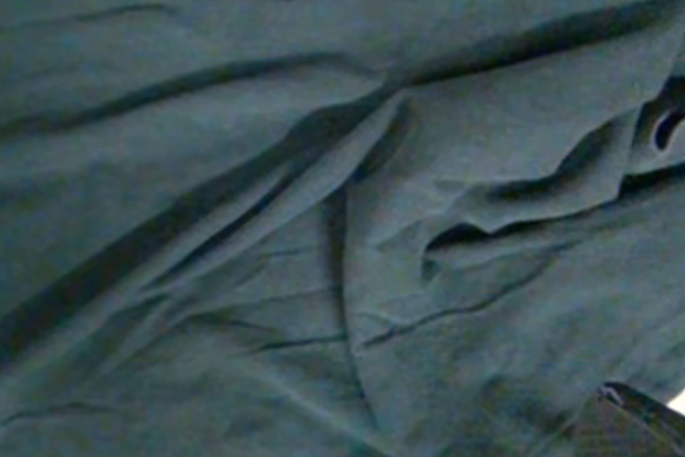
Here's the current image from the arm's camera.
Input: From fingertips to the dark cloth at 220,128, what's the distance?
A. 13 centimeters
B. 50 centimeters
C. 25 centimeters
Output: C
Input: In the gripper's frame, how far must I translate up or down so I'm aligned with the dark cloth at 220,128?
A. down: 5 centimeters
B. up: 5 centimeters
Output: A
